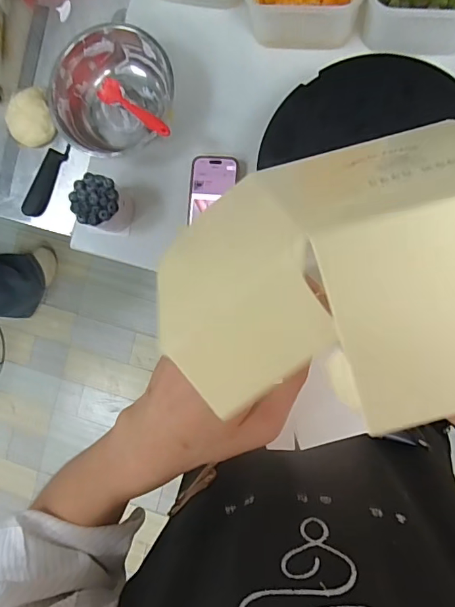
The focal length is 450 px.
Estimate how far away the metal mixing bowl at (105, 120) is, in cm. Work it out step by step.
Edges: (111, 22), (111, 155)
Physical size ≈ 20.5 cm
Size in the image = 155 - 22 = 133 px
Distance from the camera = focal length × physical size / size in the image = 450 × 20.5 / 133 = 69.4 cm
